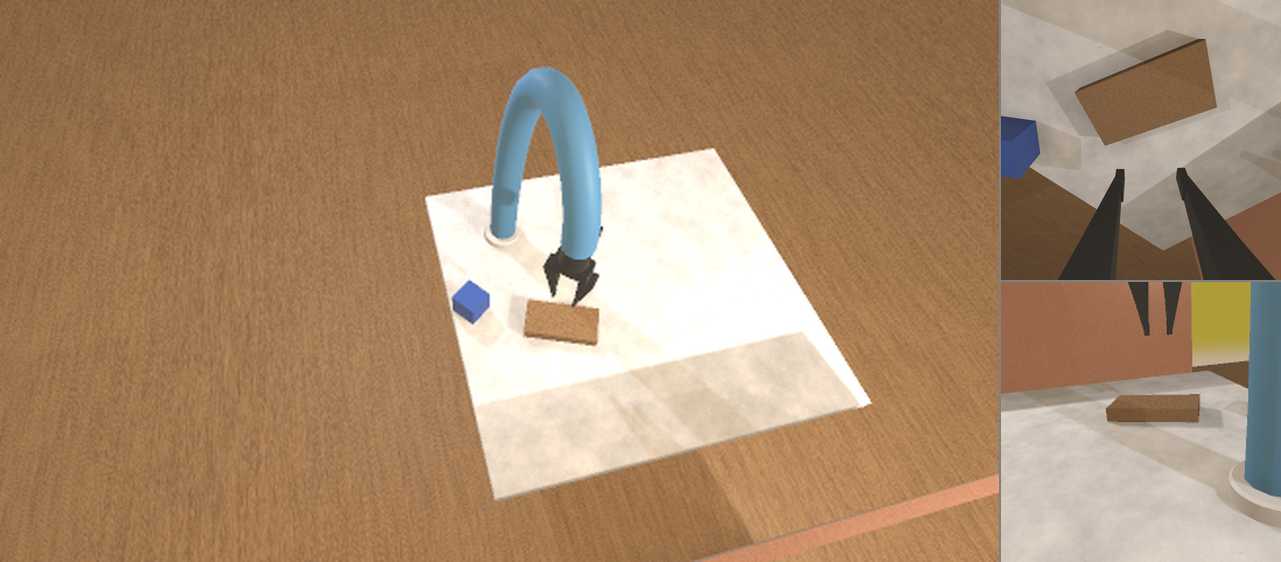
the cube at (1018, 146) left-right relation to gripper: Left.
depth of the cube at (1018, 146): 225 millimeters.
